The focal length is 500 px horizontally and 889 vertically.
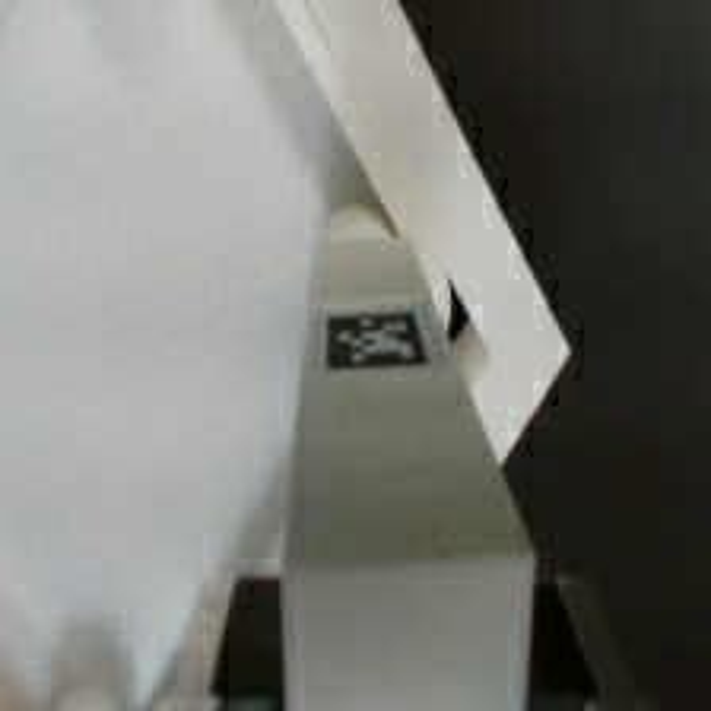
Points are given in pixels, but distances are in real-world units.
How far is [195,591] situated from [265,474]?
0.136ft

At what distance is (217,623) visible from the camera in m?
0.079

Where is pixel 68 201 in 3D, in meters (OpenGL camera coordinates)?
(-0.103, 0.029, -0.178)

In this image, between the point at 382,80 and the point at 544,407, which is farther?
the point at 544,407

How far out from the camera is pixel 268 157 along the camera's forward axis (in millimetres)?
179

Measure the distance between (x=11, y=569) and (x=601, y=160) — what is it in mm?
247

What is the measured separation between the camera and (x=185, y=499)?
19.9cm

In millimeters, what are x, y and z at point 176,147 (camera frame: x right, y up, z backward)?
(-65, 40, -177)

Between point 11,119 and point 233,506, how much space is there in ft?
0.359

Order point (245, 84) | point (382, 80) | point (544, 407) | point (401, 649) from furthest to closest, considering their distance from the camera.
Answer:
point (544, 407), point (245, 84), point (382, 80), point (401, 649)

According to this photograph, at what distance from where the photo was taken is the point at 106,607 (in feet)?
0.673

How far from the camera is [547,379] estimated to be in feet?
0.566

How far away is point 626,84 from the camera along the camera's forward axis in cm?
18.4

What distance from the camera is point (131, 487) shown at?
197 mm

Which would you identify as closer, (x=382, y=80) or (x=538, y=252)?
(x=382, y=80)

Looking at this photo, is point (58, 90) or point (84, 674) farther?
point (84, 674)

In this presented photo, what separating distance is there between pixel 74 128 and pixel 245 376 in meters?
0.076

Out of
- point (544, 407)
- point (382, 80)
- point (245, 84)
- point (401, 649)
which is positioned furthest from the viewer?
point (544, 407)

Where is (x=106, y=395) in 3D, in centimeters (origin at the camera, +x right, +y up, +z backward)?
(-9.6, -1.0, -19.0)

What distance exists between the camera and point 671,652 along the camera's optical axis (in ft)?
0.744

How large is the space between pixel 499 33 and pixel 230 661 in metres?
0.154

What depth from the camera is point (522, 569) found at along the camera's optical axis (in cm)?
6.1

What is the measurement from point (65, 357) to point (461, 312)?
0.488 ft
